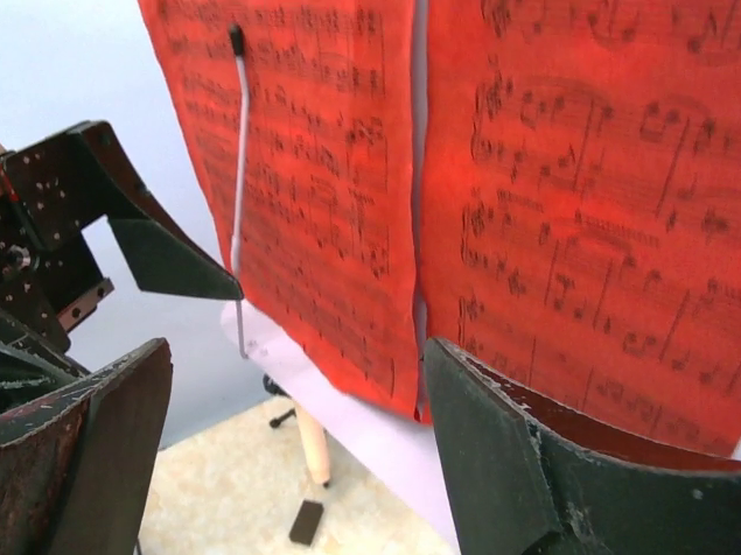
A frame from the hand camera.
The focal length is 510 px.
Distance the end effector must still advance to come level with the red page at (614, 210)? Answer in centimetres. 1.0 centimetres
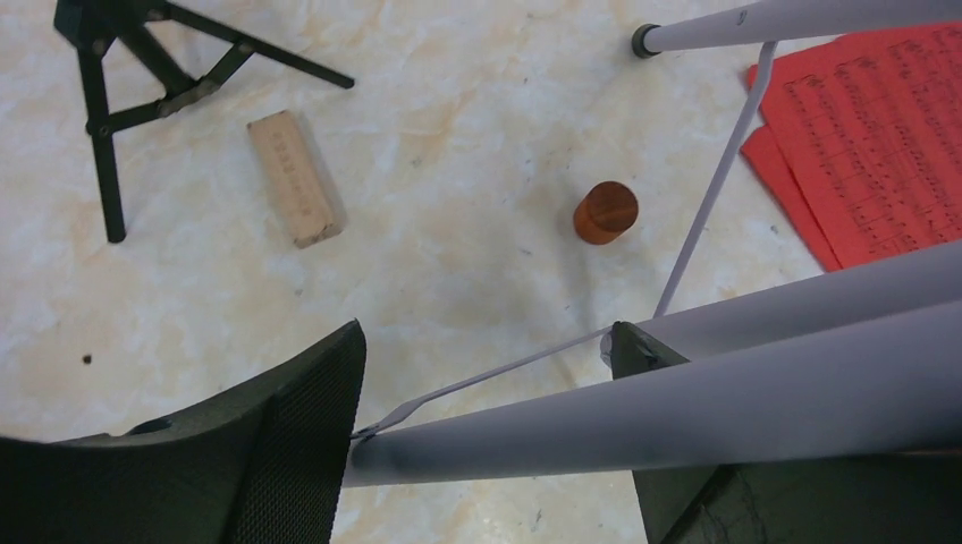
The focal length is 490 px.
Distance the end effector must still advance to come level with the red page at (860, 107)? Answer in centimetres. 21.2 centimetres
